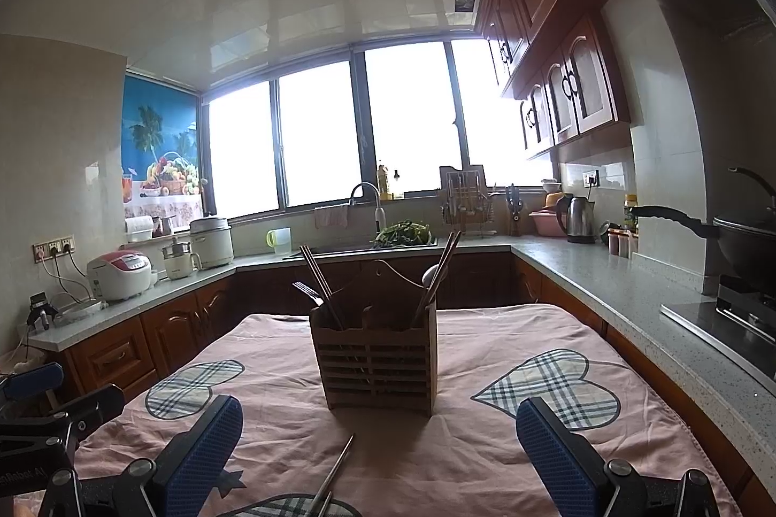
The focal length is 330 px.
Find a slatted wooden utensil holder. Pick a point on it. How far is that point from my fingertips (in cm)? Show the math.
Where the fingertips would meet: pixel (379, 392), depth: about 12.9 cm
Slatted wooden utensil holder: pixel (383, 363), depth: about 39.3 cm
Forward = object depth - fingertip depth = 39.3 - 12.9 = 26.4 cm
Right of the fingertips: about 0.7 cm
Down from the fingertips: about 3.8 cm
Distance = sqrt(forward^2 + right^2 + down^2) = sqrt(26.4^2 + 0.7^2 + 3.8^2) = 26.7 cm
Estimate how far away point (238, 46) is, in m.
1.608
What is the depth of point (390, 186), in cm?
203.1
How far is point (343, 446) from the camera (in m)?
0.350
